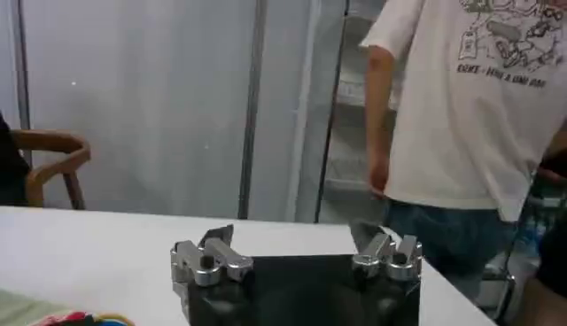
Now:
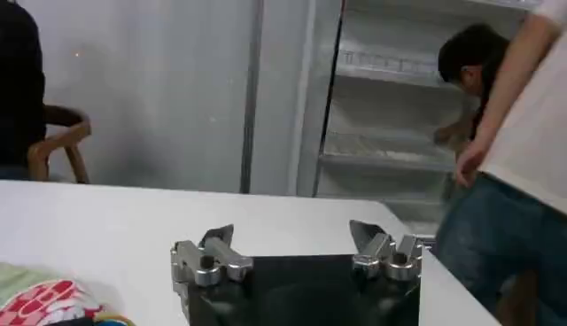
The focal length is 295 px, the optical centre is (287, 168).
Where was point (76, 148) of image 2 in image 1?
[75, 174]
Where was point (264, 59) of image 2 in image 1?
[264, 88]
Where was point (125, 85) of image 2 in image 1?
[126, 112]
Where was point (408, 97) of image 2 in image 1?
hidden
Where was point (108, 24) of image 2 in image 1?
[112, 54]
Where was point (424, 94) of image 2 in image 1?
hidden
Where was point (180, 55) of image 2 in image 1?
[181, 83]
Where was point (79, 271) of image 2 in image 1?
[88, 301]
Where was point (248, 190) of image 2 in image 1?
[246, 215]
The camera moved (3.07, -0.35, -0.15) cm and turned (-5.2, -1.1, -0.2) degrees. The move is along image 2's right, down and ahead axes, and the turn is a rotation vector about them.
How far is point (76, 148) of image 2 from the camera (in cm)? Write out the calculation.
In image 1: (75, 174)
Lens distortion: small
Corrected for the turn = (75, 174) rotated by (5.2, 1.1, 0.2) degrees = (83, 147)
Shift in x = 83 - 76 = 7 px, too small to triangulate
Depth by eye ≈ 121.0 cm
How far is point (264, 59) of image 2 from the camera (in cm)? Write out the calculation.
In image 1: (264, 88)
Lens distortion: small
Corrected for the turn = (264, 88) rotated by (5.2, 1.1, 0.2) degrees = (269, 59)
Shift in x = 269 - 264 = 5 px, too small to triangulate
Depth by eye ≈ 171.1 cm
